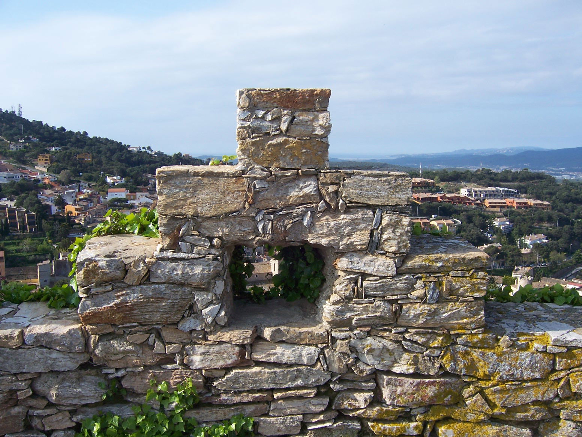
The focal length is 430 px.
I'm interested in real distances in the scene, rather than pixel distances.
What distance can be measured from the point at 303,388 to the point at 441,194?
68.2 feet

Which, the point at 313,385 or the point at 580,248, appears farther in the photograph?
the point at 580,248

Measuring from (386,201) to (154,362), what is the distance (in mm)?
2255

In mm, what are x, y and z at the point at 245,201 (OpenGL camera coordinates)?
(-346, 128, -3293)

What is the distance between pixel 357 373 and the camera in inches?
138

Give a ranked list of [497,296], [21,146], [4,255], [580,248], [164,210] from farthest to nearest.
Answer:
1. [21,146]
2. [580,248]
3. [4,255]
4. [497,296]
5. [164,210]

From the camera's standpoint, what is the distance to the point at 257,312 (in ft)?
12.7

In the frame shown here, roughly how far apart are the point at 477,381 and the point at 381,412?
32.7 inches

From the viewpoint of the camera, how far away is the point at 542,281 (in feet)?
34.9

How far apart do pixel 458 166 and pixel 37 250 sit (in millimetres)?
75218

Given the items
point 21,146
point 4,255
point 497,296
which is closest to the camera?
point 497,296

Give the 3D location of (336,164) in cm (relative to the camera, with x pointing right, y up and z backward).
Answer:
(49, 58, -458)

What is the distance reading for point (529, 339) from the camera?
11.7 ft

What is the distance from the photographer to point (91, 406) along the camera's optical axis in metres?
3.50

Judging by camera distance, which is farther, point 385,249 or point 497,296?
point 497,296

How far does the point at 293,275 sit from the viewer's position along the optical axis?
418 cm

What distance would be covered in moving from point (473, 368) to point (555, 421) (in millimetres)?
860

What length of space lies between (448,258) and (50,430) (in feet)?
11.5

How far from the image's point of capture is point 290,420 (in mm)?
3521

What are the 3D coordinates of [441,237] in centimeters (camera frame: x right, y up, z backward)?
(147, -19, -421)

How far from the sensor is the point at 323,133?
129 inches

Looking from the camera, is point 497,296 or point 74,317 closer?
point 74,317

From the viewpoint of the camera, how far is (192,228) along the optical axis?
3.32 metres
